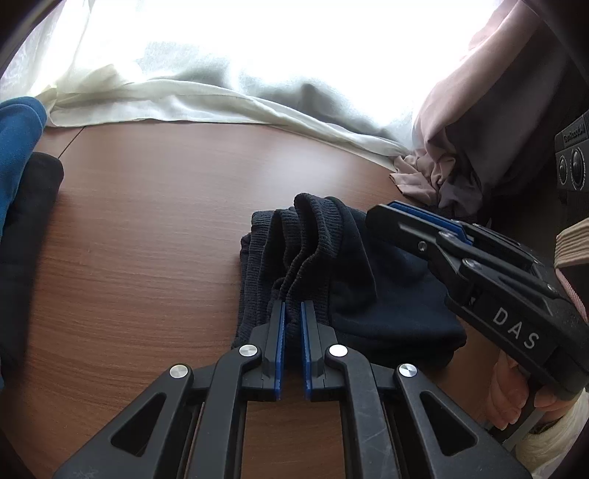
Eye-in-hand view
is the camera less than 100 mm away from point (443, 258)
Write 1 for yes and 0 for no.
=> 1
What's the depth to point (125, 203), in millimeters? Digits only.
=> 171
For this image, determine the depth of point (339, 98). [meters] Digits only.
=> 0.419
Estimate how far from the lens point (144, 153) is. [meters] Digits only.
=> 0.212
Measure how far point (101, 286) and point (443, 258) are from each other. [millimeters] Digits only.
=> 215
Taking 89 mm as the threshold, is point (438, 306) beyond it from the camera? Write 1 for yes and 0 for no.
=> 1
